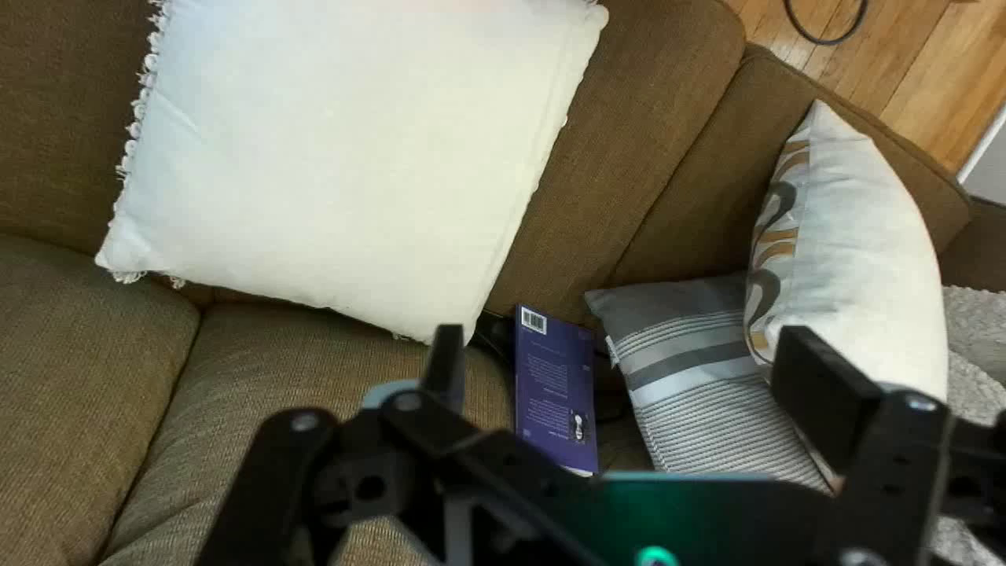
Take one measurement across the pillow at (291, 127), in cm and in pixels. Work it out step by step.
Physical span ~ 42.8 cm
Edges: (138, 97), (540, 177)
Apparent span = sqrt((540 - 138)**2 + (177 - 97)**2) = 410 px
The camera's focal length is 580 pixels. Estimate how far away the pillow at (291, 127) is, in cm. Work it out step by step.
Distance = focal length * physical span / apparent span = 580 * 42.8 / 410 = 60.5 cm
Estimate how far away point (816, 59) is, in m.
1.32
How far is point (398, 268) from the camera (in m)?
0.69
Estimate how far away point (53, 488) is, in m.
0.54
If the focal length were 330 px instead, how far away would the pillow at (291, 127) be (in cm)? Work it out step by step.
Distance = focal length * physical span / apparent span = 330 * 42.8 / 410 = 34.4 cm
